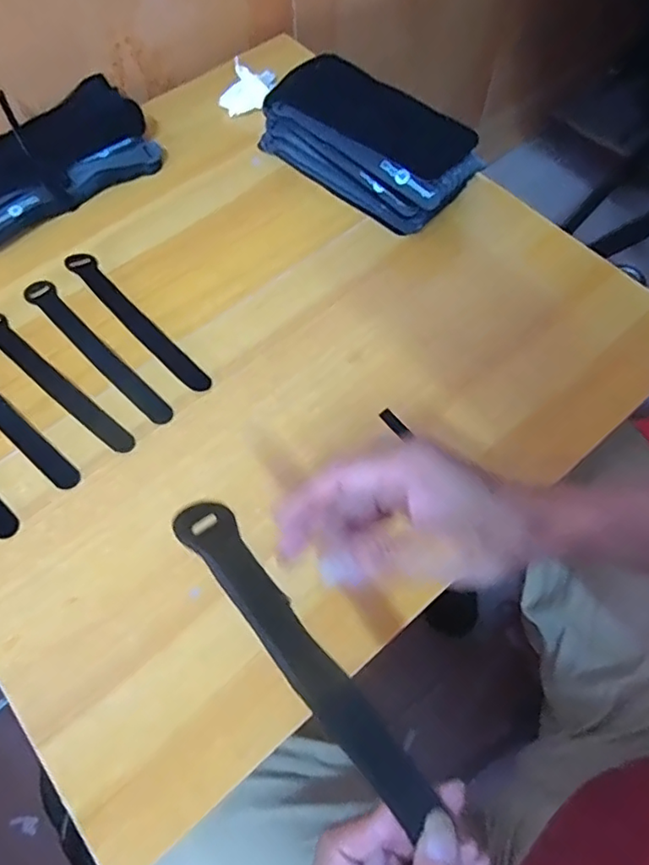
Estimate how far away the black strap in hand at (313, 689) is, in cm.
26.9
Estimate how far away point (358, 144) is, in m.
0.516
